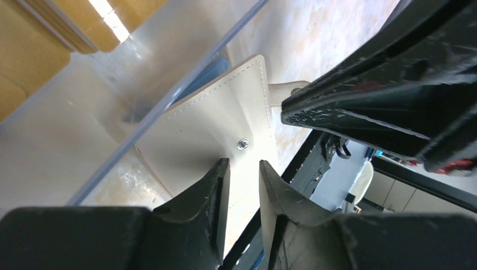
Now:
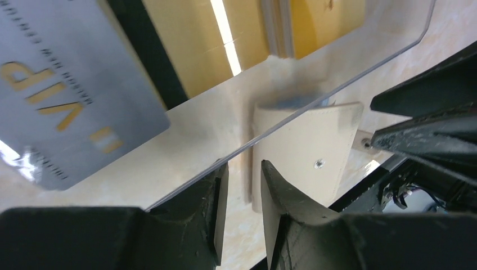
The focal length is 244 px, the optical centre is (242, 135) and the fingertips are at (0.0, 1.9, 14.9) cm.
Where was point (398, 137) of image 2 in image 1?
[302, 114]
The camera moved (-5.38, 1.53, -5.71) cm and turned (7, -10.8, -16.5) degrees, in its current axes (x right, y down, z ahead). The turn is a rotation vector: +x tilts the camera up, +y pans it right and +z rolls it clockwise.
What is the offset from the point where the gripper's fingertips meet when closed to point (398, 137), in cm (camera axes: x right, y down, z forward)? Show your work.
In image 1: (302, 114)
Lens distortion: small
With the camera's turn undone = (302, 114) rotated by (-7, 10.8, 16.5) degrees = (353, 169)
Shift in x = 353 - 398 = -45 px
Pixels from centre = 353 - 242 = 111 px
Depth = (focal length * move right - pixels from centre * move ahead) / shift = (244 * (-5.38) - 111 * (-5.71)) / (-45) = (-1312.72 - (-633.81)) / (-45) = -678.91 / (-45) = 15.1 cm
Right of the camera = (x - centre x) * depth / focal length = (398 - 242) * 15.1 / 244 = 9.7 cm
Down from the camera = (y - centre y) * depth / focal length = (137 - 135) * 15.1 / 244 = 0.1 cm
From the fingertips = (right, down, depth) - fingertips = (9.7, 0.1, 15.1) - (0.0, 1.9, 14.9) = (9.7, -1.8, 0.2) cm
If I closed now, would that point be between the fingertips? no
